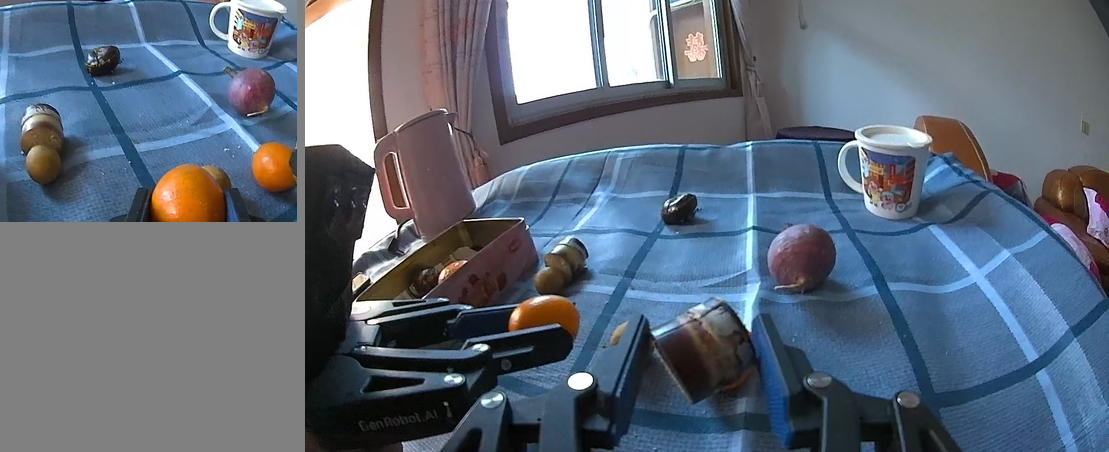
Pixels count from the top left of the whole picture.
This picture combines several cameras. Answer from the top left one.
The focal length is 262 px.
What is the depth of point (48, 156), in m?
0.15
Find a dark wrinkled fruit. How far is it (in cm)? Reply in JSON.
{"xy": [102, 60], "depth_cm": 28.2}
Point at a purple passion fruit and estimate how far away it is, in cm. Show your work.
Location: (251, 90)
Opposite edges: (247, 68), (256, 115)
Apparent size = √((256 - 247)² + (115 - 68)²) = 48 px
Real size ≈ 4.8 cm
Distance from the camera = focal length × real size / apparent size = 262 × 4.8 / 48 = 26.2 cm
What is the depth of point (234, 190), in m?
0.11
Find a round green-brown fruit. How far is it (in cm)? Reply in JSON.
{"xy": [43, 164], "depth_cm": 15.1}
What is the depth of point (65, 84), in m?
0.26
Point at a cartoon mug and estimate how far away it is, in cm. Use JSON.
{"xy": [250, 24], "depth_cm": 38.1}
